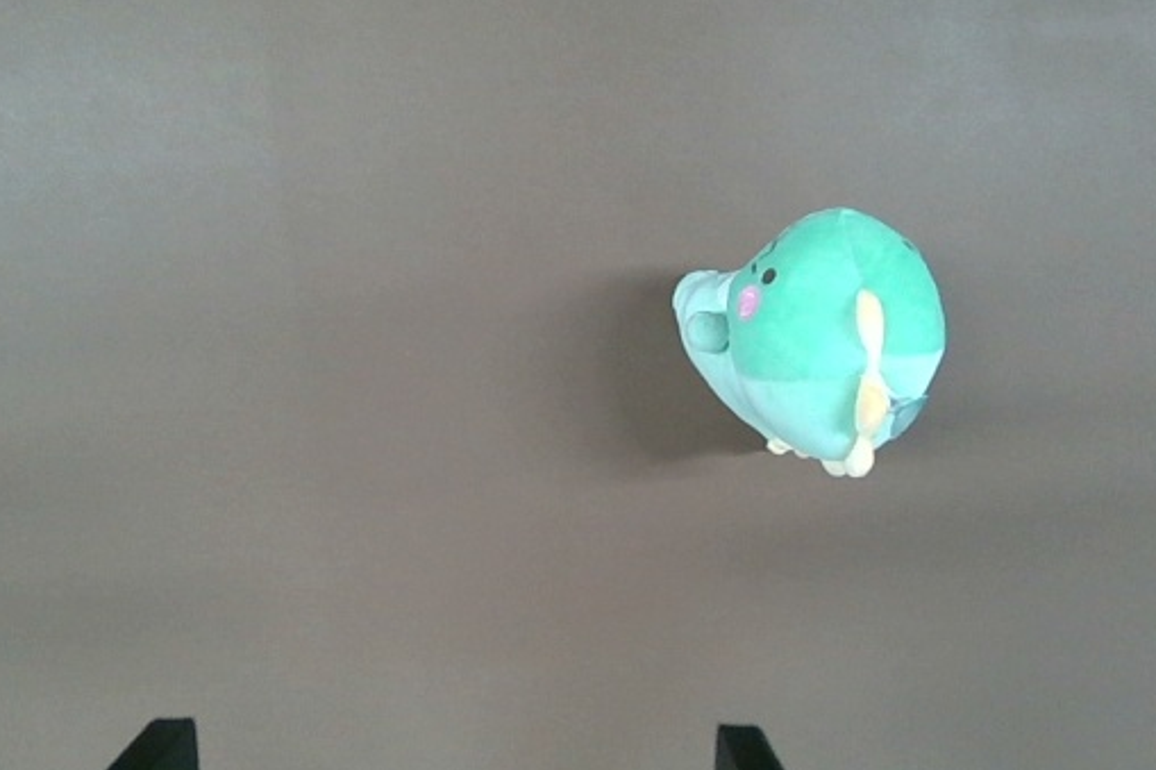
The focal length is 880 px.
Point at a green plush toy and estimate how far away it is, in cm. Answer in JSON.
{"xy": [818, 341], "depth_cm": 41.2}
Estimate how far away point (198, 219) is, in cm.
56.9
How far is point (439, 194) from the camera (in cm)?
56.6
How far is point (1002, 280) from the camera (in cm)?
57.9
